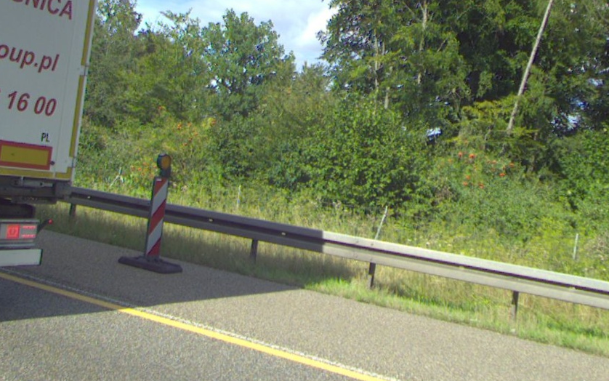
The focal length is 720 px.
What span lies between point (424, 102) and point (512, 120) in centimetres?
621

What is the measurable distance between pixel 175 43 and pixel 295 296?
41162 mm

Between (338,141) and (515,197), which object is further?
(515,197)

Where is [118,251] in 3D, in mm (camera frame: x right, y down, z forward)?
(-2815, 874, 10745)

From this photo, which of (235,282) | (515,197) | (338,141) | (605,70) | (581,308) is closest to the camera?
(235,282)

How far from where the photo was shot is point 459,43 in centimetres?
4896

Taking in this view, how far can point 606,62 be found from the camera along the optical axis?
58.9 m

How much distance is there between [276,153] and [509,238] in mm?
8589

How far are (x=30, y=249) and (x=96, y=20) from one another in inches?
77.6

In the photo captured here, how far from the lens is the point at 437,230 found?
14787mm

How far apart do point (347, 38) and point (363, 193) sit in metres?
42.6

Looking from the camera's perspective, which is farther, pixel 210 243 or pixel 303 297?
pixel 210 243

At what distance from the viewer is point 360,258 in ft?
32.3

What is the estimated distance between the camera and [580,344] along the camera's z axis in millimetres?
8129

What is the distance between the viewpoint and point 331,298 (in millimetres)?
9129

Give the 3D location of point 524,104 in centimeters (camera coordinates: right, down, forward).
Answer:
(1654, -627, 5466)

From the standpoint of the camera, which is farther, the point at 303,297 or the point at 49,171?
the point at 303,297

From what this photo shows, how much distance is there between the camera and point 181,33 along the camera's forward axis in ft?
157

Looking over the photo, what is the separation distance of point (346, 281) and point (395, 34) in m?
34.3

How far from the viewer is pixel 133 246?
11296 millimetres

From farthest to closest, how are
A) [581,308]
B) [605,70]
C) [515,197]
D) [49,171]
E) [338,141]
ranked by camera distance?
1. [605,70]
2. [515,197]
3. [338,141]
4. [581,308]
5. [49,171]

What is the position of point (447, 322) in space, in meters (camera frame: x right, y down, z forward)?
(1.67, 1.49, 8.58)

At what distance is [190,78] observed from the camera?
46.9m
